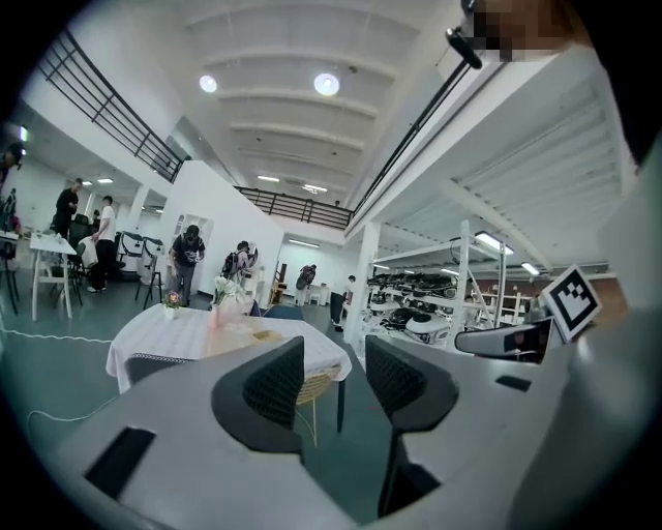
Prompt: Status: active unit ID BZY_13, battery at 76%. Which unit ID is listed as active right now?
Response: The active unit ID is BZY_13.

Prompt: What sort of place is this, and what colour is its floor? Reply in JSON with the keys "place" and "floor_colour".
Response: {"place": "large indoor workspace with a balcony", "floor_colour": "green"}

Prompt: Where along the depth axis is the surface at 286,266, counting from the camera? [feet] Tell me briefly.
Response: 16.7 feet from the camera.

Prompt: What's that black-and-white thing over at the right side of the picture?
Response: It's a square marker with a blocky black-and-white pattern, tilted onto its corner.

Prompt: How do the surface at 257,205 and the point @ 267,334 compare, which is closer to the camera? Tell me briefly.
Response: The point @ 267,334.

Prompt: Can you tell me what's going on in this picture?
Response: It's a wide fisheye view of a bright, high-ceilinged indoor space with tables, chairs, metal shelving and several people standing around in the background.

